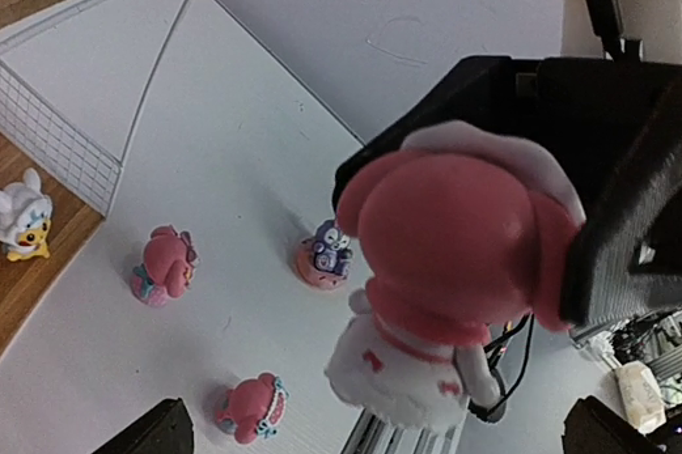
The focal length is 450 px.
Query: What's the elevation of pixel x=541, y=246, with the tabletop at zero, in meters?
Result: 0.306
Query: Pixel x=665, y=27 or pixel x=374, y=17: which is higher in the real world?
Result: pixel x=665, y=27
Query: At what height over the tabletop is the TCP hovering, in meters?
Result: 0.253
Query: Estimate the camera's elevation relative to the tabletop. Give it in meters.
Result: 0.335
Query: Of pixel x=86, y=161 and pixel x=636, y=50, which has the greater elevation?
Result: pixel x=636, y=50
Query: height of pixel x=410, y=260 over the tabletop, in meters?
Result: 0.289
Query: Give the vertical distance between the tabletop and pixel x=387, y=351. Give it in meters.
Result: 0.271
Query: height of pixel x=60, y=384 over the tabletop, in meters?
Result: 0.000
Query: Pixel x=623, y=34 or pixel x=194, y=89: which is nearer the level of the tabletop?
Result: pixel x=194, y=89
